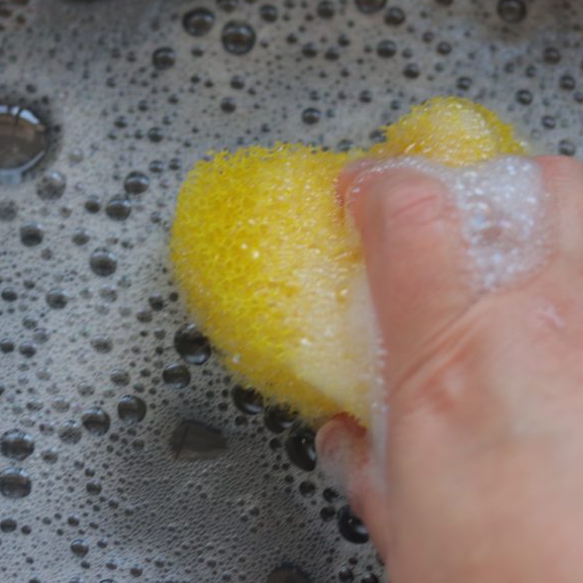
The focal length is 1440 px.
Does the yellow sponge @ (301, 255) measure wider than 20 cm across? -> no
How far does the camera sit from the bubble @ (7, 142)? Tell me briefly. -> Estimated at 43.8 cm.
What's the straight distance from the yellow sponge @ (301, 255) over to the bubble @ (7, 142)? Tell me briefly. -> My estimate is 11.0 cm.
